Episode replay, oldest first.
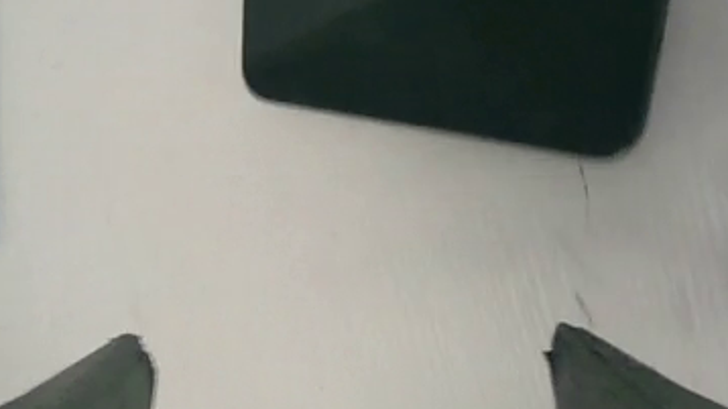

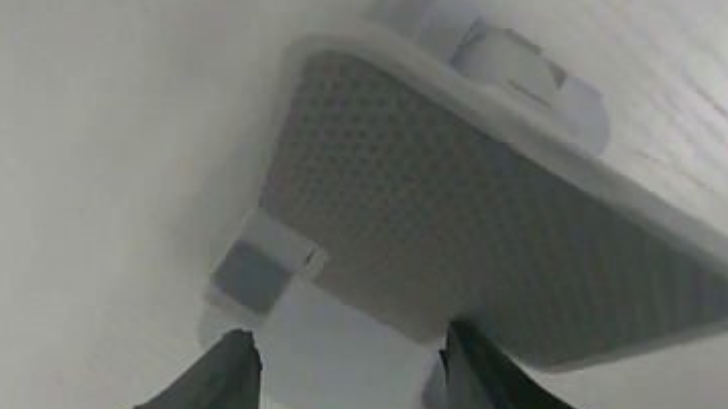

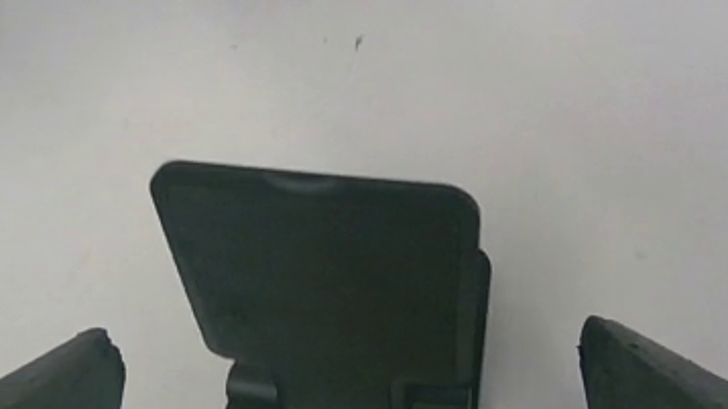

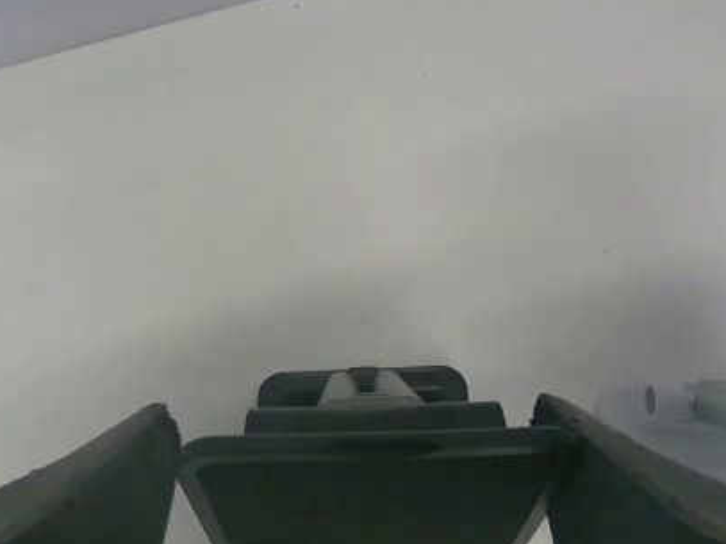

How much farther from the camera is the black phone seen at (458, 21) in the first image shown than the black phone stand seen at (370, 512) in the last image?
12.0 centimetres

